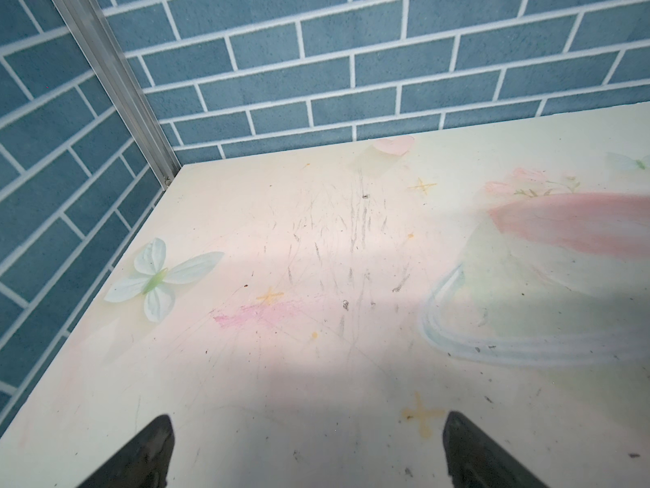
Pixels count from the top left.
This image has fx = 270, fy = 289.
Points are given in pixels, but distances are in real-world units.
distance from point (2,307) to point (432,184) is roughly 43.0 centimeters
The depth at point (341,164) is 35.4 centimeters.
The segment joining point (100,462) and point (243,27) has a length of 42.5 centimeters.
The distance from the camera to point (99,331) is 22.6 centimeters.
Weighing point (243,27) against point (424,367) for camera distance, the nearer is point (424,367).
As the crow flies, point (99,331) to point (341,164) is 30.4 centimeters.
